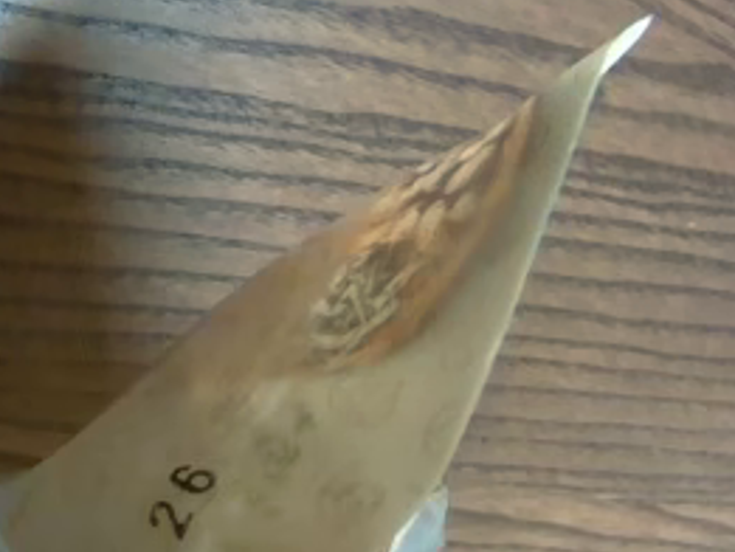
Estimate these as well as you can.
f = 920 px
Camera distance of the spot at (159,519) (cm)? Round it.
Roughly 7 cm
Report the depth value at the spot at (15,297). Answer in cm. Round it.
Roughly 16 cm
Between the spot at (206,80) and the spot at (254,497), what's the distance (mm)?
Roughly 111 mm
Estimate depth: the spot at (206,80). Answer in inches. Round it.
Roughly 7 in
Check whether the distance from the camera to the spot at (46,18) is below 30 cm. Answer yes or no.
Yes
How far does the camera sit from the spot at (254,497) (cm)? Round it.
Roughly 8 cm
